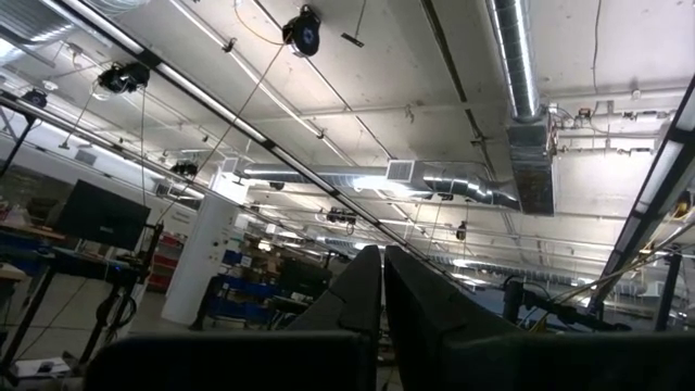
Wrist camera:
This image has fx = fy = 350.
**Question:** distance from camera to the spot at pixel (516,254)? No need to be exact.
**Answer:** 524cm.

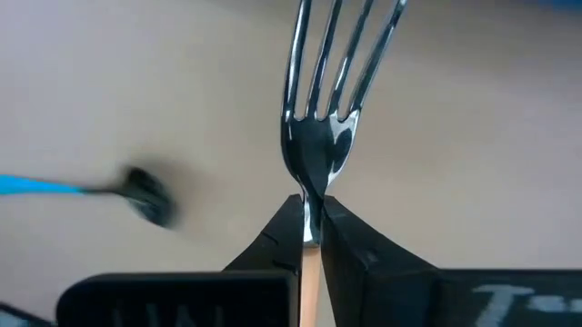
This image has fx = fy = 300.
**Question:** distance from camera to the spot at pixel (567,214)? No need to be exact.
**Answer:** 15cm.

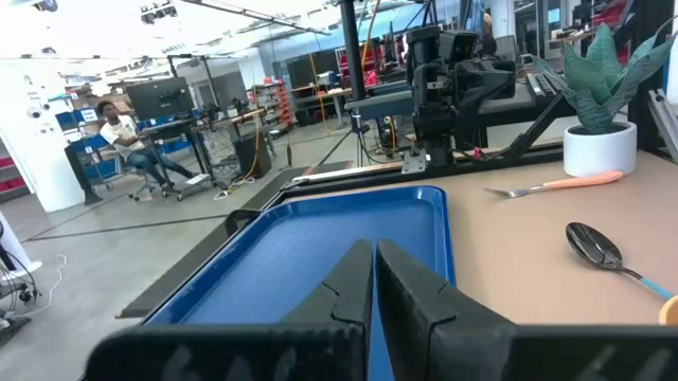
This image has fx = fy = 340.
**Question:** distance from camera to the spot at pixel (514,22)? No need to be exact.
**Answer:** 456cm.

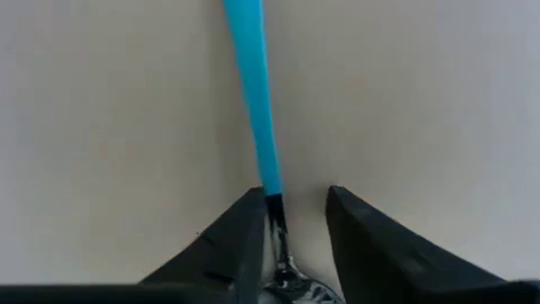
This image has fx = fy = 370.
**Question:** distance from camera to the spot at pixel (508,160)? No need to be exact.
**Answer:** 10cm.

